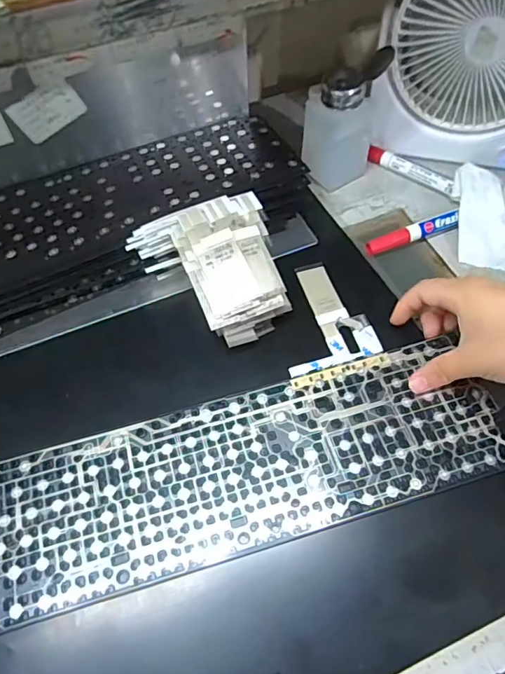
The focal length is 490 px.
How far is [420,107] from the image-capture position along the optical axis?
0.54 meters

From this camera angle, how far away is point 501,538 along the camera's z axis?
33.0 cm

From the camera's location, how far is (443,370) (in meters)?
0.38

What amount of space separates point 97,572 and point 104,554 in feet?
0.04

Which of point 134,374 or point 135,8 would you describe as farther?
point 134,374

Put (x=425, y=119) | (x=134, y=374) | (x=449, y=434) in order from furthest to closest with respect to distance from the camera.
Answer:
(x=425, y=119) → (x=134, y=374) → (x=449, y=434)

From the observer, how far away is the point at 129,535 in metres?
0.34

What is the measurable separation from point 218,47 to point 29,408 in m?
0.38

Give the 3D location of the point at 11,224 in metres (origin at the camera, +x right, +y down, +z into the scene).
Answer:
(-0.225, -0.103, 0.471)

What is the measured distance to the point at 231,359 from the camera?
1.380 feet

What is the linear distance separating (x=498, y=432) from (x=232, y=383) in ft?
0.70

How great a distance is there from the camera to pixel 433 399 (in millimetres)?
395

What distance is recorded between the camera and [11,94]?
0.45 metres

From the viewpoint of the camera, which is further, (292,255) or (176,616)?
(292,255)

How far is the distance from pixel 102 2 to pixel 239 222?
19.4 cm

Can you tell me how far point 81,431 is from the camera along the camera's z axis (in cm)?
39.1

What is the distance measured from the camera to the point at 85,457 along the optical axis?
0.37 metres

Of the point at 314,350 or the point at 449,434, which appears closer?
the point at 449,434

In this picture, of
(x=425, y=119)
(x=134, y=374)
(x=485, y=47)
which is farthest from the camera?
(x=425, y=119)

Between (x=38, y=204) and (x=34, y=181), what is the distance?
4.0 cm

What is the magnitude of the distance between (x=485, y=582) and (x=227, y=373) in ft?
0.79

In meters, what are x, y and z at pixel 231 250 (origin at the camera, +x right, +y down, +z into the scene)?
(-0.018, -0.071, 0.424)

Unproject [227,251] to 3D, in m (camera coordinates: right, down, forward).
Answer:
(-0.021, -0.071, 0.424)
